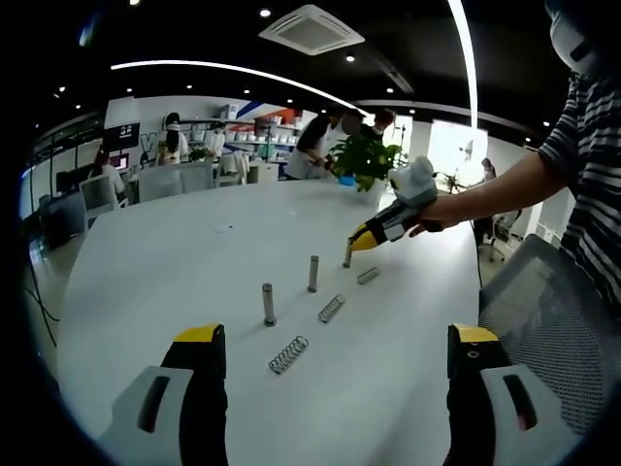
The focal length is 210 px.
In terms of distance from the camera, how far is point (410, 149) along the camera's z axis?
4381 millimetres

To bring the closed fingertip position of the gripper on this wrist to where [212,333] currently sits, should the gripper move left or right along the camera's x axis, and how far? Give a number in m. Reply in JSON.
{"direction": "left", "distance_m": 0.063}

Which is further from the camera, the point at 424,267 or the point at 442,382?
the point at 424,267

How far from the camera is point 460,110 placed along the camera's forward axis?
122.70 inches

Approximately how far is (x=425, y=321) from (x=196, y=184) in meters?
1.151

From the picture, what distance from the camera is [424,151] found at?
4147mm

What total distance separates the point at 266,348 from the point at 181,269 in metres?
0.225

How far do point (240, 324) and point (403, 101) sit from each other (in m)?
5.371

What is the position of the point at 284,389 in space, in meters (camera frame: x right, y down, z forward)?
(-0.040, 0.147, 0.153)

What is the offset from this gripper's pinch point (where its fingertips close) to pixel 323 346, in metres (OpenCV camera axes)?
(-0.007, 0.068, 0.097)

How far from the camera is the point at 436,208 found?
313 mm

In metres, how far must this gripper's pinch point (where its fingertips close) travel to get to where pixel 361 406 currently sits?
0.109

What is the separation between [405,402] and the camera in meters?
0.144

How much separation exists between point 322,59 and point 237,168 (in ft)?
8.751

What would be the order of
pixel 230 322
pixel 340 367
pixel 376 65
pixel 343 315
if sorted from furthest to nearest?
pixel 376 65 > pixel 343 315 > pixel 230 322 > pixel 340 367

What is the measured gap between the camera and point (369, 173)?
2.857 feet

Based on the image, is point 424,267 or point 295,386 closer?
point 295,386

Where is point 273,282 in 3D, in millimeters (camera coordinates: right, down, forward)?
(-86, 73, 315)

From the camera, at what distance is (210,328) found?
3.54 inches

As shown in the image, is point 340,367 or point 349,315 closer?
point 340,367

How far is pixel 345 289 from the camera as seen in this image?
321 mm

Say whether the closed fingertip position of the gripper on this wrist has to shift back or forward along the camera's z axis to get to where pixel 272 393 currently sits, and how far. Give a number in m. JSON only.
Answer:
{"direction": "forward", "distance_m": 0.030}

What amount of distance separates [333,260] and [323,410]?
0.291 meters

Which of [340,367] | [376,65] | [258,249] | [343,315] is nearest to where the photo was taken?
[340,367]

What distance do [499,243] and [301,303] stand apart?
13.955ft

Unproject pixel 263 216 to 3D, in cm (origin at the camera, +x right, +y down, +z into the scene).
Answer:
(-19.6, -6.3, 61.2)

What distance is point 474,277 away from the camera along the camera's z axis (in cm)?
39.0
